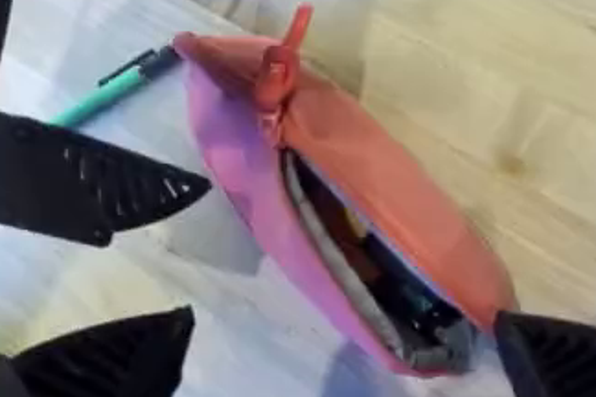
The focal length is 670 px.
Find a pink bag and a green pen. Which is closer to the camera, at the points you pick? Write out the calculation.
Pink bag: pixel (278, 129), depth ≈ 29.9 cm
Green pen: pixel (151, 63), depth ≈ 41.8 cm
Comparison: 29.9 < 41.8
Closer: pink bag
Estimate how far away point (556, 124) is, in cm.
36.0
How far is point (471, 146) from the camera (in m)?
0.37
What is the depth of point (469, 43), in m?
0.38
